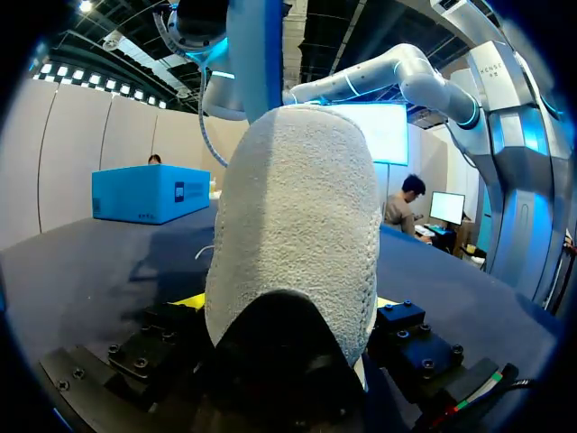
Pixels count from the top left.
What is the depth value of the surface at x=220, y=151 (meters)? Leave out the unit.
2.49
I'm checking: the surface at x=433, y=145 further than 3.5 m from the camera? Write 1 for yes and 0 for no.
0
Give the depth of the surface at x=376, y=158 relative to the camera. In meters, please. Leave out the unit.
1.68
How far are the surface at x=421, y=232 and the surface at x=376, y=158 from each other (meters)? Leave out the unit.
0.96
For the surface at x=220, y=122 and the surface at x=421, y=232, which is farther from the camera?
surface at x=220, y=122
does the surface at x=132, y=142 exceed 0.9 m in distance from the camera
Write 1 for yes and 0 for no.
1
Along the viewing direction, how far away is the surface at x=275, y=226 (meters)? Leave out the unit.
0.06
